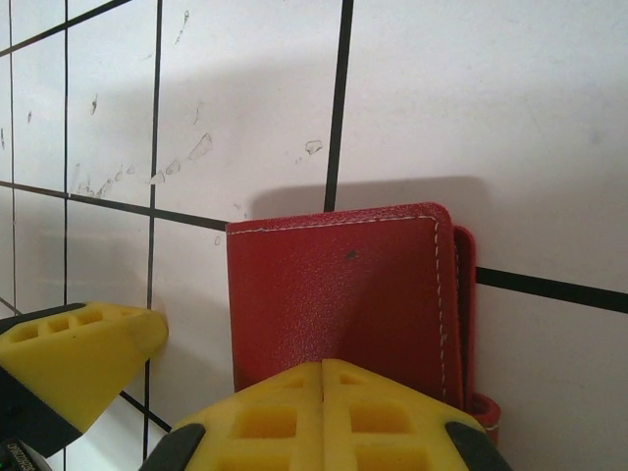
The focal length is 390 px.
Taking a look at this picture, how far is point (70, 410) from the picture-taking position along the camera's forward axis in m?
0.165

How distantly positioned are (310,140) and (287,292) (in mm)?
48

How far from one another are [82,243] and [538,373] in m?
0.236

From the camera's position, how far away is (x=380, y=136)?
0.107 meters

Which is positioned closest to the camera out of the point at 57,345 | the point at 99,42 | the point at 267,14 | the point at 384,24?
the point at 384,24

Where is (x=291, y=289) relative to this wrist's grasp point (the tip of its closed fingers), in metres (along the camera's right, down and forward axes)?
(-0.008, -0.021, 0.013)

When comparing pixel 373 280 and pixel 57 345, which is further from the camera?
pixel 57 345

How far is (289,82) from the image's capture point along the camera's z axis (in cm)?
12.6

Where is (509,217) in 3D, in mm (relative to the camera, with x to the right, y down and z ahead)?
(45, -5, 88)

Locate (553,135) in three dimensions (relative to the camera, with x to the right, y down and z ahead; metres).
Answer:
(0.052, -0.022, 0.082)

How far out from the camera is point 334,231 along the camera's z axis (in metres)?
0.098

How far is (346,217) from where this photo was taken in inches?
3.79

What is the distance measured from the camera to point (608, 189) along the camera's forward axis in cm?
7.7

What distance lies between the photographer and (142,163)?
182 mm

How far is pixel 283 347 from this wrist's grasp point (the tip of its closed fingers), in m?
0.020

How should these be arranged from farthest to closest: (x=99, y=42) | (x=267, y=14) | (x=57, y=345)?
(x=99, y=42) > (x=57, y=345) > (x=267, y=14)

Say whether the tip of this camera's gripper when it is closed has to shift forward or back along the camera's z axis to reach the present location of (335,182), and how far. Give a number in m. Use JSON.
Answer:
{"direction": "forward", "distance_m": 0.024}

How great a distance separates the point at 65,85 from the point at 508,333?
26.7 centimetres

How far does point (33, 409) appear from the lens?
6.18 inches

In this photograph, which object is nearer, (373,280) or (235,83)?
(373,280)

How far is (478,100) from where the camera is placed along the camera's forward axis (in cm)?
9.1

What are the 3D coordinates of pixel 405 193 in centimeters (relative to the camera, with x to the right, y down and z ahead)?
(2.5, -1.2, 10.4)

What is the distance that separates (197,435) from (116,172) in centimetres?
17.4

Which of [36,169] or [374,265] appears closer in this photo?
[374,265]

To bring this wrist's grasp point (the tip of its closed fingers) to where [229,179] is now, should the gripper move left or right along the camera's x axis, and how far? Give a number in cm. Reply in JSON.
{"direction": "left", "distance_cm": 3.4}

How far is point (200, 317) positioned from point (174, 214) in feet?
0.152
